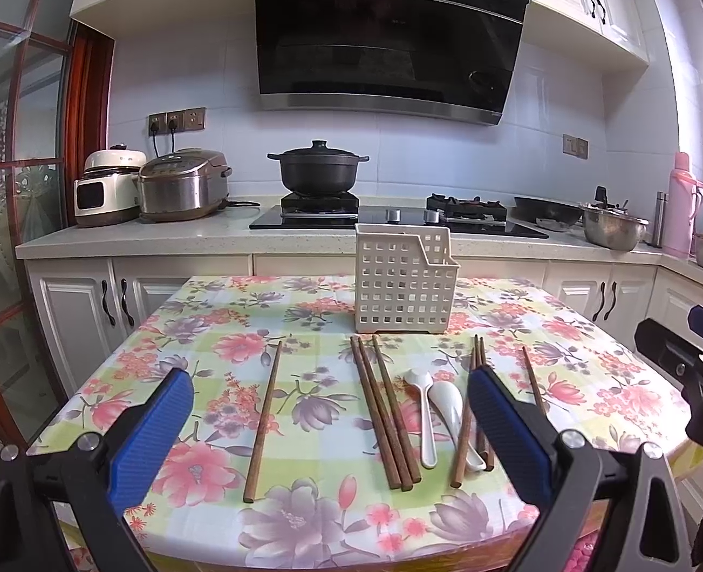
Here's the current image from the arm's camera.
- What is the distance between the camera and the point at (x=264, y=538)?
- 18 cm.
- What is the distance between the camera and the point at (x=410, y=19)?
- 81 cm.
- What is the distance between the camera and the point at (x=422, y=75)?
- 97 cm.
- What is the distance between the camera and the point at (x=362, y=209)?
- 110 cm.
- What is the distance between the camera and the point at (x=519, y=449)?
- 8 cm.
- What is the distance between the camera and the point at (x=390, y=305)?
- 48 cm.
